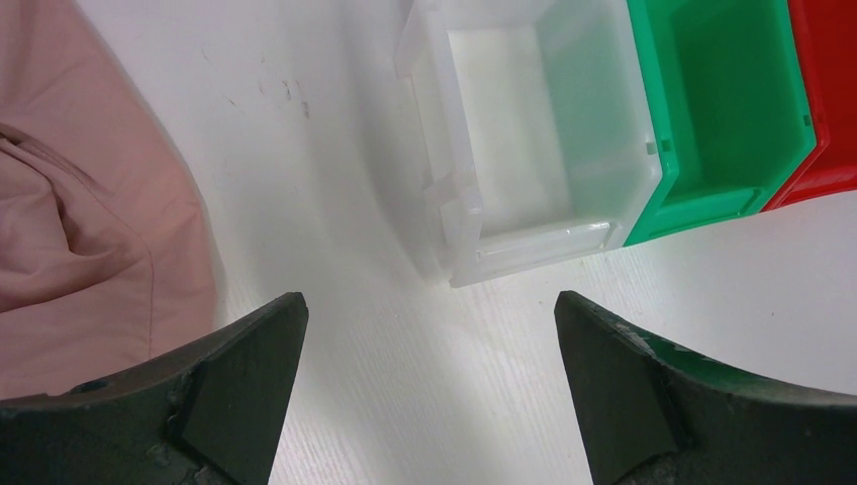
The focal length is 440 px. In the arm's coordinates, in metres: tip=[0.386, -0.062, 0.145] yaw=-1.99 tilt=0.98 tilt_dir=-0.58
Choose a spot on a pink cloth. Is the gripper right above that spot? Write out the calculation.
Pink cloth: at (108, 280)
Where the gripper would land: (385, 289)
Offset right in the picture ≈ -0.143 m
Offset up in the picture ≈ 0.007 m
Picture right, in the arm's axes = (cos(yaw), sin(yaw)) = (cos(-1.99), sin(-1.99)) = (-0.407, -0.913)
Picture up, in the arm's axes = (-sin(yaw), cos(yaw)) = (0.913, -0.407)
Move = offset right × picture right + offset up × picture up = -0.143 × (-0.407, -0.913) + 0.007 × (0.913, -0.407) = (0.065, 0.128) m
New position = tip + move = (0.386, -0.062) + (0.065, 0.128) = (0.451, 0.066) m
Length of the move = √(0.065² + 0.128²) = 0.144 m
Lined up (within 0.02 m)? 0.144 ≥ 0.02, so no
